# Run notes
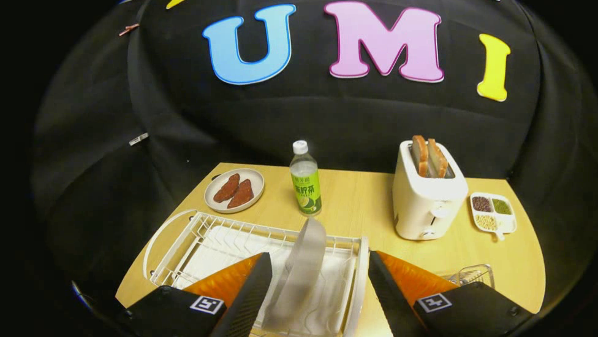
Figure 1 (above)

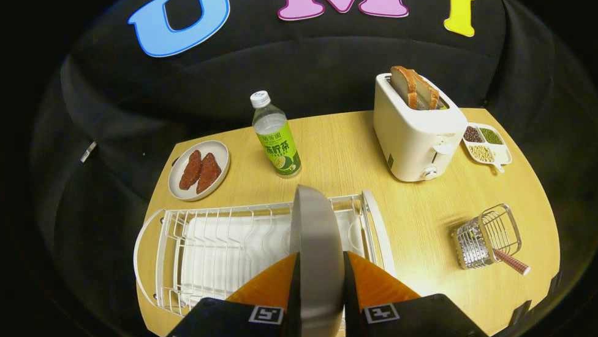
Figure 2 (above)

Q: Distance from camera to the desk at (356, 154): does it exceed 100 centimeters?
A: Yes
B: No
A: B
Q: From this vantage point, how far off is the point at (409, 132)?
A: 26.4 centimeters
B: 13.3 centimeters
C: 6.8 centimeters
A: A
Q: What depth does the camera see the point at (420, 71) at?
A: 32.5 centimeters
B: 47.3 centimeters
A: B
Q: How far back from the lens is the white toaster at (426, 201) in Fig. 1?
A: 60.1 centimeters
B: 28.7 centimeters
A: B
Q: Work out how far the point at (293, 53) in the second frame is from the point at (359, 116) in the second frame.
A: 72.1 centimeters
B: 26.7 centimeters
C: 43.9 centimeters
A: B
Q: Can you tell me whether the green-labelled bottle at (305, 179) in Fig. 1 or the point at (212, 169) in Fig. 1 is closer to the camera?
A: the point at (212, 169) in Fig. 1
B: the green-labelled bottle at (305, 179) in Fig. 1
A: B
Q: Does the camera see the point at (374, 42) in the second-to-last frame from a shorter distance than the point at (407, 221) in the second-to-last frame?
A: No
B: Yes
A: A
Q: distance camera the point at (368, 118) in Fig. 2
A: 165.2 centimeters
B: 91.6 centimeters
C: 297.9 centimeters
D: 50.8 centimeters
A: D
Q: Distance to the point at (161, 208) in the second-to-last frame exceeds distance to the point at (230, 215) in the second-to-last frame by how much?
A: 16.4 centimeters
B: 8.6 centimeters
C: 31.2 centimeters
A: C
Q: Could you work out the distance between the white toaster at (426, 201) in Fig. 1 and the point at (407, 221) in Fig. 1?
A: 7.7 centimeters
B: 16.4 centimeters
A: A
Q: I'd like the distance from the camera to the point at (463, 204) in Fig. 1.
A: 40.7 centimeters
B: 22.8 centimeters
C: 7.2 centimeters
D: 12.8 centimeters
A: A
